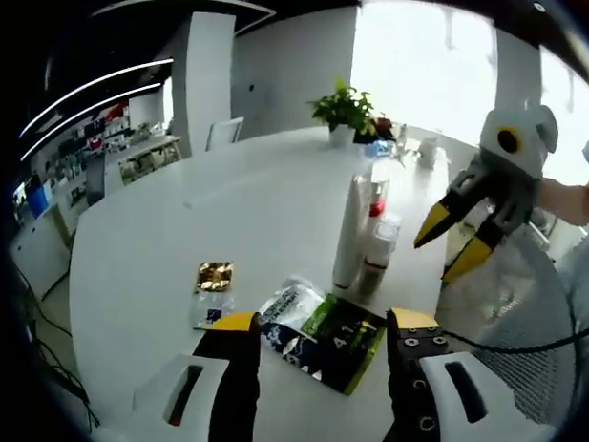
please estimate depth for the spot at pixel (248, 86)
Options: 2595mm | 1753mm
Answer: 2595mm
Quick one: depth of the spot at pixel (186, 155)?
Options: 2362mm | 3696mm
Answer: 2362mm
What's the camera's distance to the spot at pixel (302, 214)?
Options: 450mm | 777mm
Answer: 450mm
Of the spot at pixel (429, 334) and the spot at pixel (222, 167), which one is farther from the camera?
Options: the spot at pixel (429, 334) | the spot at pixel (222, 167)
Answer: the spot at pixel (222, 167)
